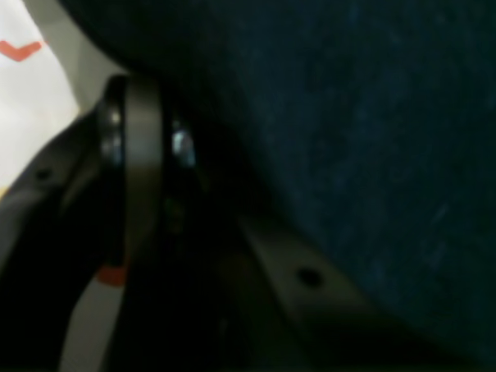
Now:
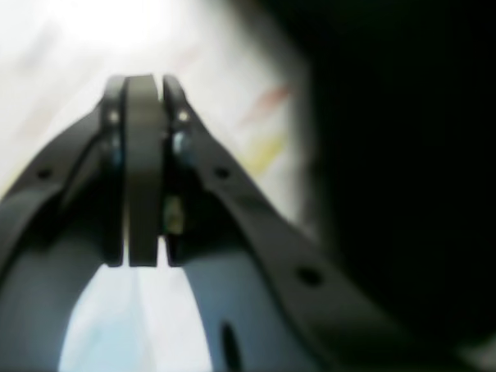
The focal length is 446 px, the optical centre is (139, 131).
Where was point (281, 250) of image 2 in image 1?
on the gripper
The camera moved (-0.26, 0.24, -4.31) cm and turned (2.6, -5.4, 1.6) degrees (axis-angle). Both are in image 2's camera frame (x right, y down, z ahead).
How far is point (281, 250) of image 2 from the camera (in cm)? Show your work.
Match in image 1: it moves with the camera, so can't triangulate
Depth ≈ 7.1 cm
